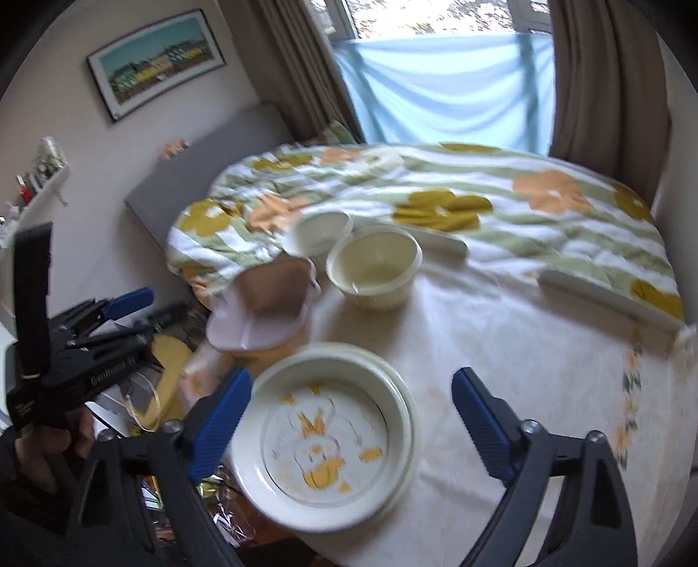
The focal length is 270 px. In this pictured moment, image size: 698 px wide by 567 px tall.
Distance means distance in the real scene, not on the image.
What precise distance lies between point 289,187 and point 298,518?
1.041 m

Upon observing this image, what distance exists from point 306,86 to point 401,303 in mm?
1485

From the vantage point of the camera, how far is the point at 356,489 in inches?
7.10

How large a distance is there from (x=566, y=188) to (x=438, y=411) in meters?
0.852

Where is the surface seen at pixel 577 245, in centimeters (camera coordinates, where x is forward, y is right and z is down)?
(49.0, 57.8, -13.2)

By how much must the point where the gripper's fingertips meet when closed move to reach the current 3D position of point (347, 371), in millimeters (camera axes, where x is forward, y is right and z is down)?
(115, -5, 33)

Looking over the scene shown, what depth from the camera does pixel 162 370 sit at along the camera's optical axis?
0.778m

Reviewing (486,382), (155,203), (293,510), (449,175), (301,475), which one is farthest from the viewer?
(155,203)

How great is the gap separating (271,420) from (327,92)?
1571 mm

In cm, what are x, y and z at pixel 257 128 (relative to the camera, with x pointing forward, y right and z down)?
(122.7, -53.9, -96.3)

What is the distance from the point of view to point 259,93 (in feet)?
3.993

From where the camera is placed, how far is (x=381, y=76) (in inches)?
40.96

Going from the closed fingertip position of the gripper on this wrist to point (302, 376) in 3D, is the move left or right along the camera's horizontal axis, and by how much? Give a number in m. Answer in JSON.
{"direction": "left", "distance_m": 0.050}

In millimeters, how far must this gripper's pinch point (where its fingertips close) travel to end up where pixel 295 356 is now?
140

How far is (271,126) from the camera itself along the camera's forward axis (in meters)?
1.296

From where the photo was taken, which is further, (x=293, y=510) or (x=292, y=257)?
(x=292, y=257)

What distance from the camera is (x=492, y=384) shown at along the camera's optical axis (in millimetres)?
224

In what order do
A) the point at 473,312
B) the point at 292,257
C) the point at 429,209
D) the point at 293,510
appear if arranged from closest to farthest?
the point at 293,510 → the point at 473,312 → the point at 292,257 → the point at 429,209

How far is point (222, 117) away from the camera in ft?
3.640

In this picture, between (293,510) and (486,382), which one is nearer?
(293,510)

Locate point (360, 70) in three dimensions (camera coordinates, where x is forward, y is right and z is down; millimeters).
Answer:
(1050, 46, -1230)

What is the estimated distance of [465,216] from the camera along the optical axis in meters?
0.638

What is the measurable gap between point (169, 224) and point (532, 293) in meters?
1.304

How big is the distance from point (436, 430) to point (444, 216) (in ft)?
1.921

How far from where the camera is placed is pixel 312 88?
45.56 inches

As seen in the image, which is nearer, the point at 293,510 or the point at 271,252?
the point at 293,510

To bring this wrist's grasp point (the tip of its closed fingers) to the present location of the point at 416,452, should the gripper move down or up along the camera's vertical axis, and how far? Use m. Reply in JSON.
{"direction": "down", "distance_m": 0.089}
